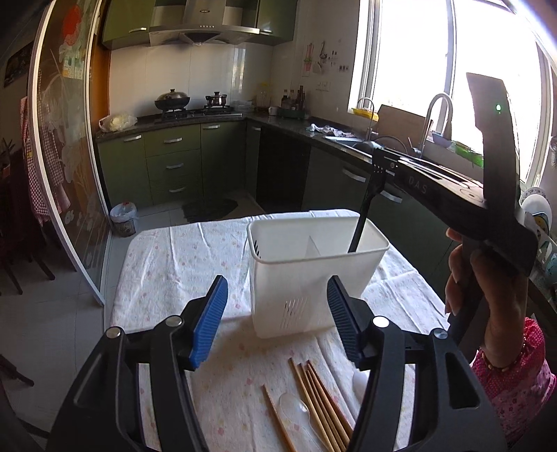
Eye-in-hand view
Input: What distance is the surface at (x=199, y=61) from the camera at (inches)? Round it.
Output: 61 inches
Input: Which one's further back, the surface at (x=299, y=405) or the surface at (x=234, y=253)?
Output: the surface at (x=234, y=253)
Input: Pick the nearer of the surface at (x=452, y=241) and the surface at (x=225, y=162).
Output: the surface at (x=452, y=241)
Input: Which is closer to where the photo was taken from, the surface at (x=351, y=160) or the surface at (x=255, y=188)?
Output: the surface at (x=351, y=160)
